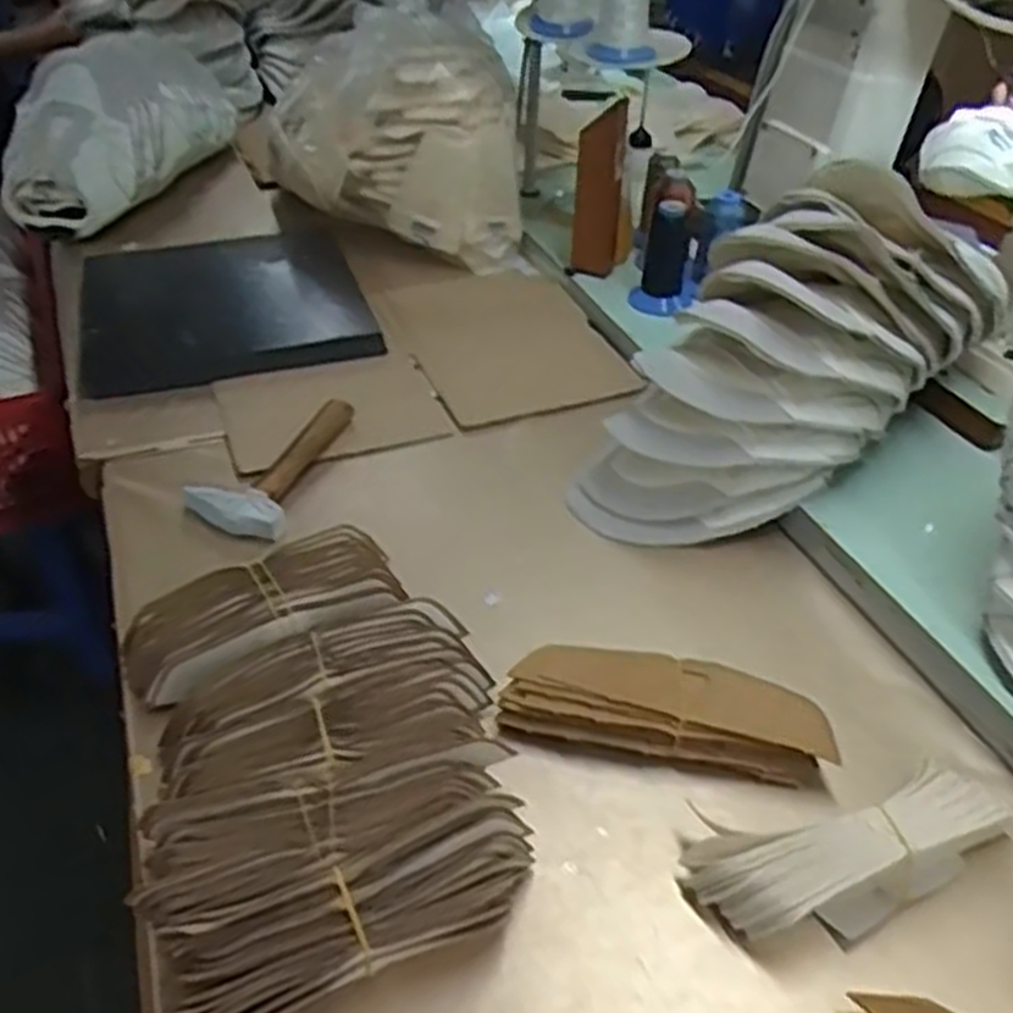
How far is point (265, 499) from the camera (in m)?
0.869
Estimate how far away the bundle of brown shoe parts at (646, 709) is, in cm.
64.3
